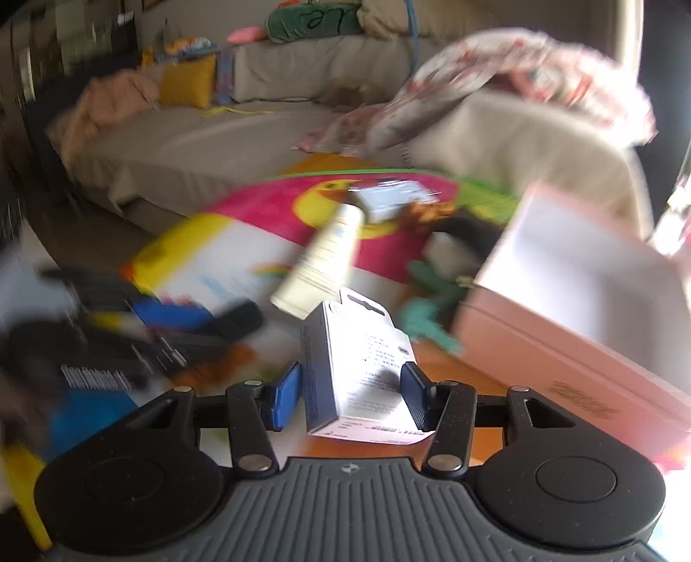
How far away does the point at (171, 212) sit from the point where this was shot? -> 85.9cm
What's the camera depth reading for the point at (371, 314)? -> 16.1cm
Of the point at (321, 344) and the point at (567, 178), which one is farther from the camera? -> the point at (567, 178)
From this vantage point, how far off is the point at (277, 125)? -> 80.2cm
